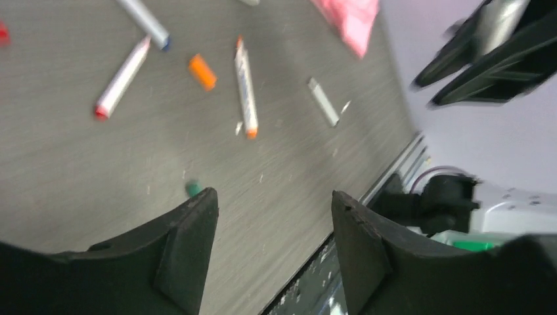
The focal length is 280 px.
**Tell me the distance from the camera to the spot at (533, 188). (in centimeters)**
61.9 cm.

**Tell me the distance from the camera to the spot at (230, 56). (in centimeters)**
31.6 cm.

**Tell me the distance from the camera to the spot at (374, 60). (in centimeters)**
58.2 cm.

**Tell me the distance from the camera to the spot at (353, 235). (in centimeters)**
10.6 cm.

